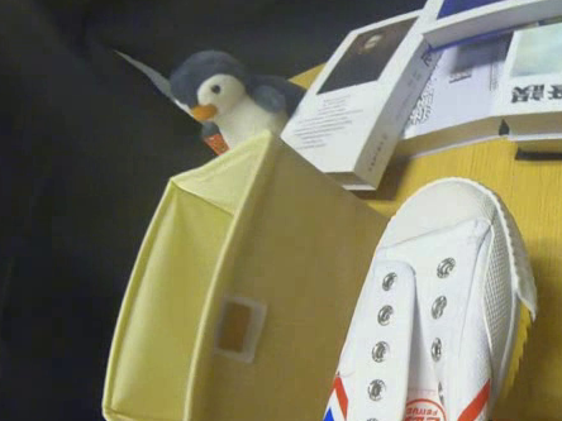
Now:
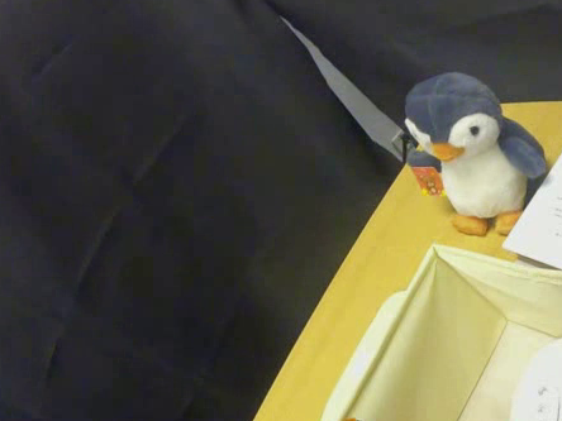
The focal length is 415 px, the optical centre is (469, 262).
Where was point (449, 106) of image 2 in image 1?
[194, 77]
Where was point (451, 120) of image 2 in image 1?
[196, 86]
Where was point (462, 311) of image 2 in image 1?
[206, 227]
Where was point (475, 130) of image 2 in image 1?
[216, 88]
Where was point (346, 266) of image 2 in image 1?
hidden
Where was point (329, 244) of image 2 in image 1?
hidden
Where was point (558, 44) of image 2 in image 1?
[326, 7]
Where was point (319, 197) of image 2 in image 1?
hidden
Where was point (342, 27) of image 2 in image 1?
[165, 47]
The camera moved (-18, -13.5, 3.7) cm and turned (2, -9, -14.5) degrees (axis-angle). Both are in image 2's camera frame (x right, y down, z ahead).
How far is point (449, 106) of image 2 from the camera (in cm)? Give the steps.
Same point in image 1: (194, 77)
Lens distortion: too large to triangulate
Depth ≈ 39.3 cm
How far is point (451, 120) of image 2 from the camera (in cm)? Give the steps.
Same point in image 1: (196, 86)
Lens distortion: too large to triangulate
Depth ≈ 39.9 cm
